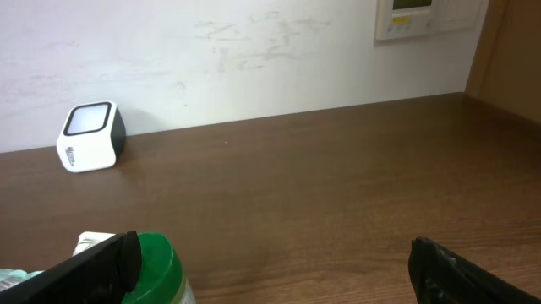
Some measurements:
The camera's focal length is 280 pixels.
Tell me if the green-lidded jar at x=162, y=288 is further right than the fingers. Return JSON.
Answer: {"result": false}
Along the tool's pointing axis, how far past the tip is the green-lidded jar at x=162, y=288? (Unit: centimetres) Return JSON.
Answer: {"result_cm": 6.0}
